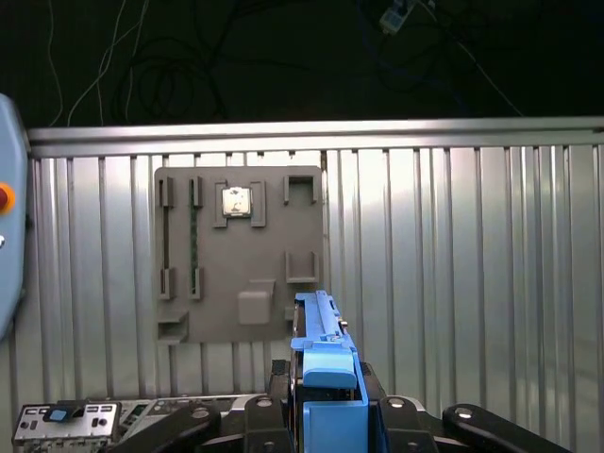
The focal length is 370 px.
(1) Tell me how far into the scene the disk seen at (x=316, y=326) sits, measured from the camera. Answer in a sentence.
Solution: Relative to the camera, the disk seen at (x=316, y=326) sits at a depth of 16.9 centimeters.
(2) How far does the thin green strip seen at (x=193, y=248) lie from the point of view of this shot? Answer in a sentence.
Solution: From where the picture was taken, the thin green strip seen at (x=193, y=248) is about 45.4 centimeters away.
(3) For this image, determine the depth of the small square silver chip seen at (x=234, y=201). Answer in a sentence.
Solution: Looking through the camera, the small square silver chip seen at (x=234, y=201) is about 44.8 centimeters away.
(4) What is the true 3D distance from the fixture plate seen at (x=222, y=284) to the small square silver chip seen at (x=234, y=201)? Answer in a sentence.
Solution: The Euclidean distance from the fixture plate seen at (x=222, y=284) to the small square silver chip seen at (x=234, y=201) measures 10.4 centimeters.
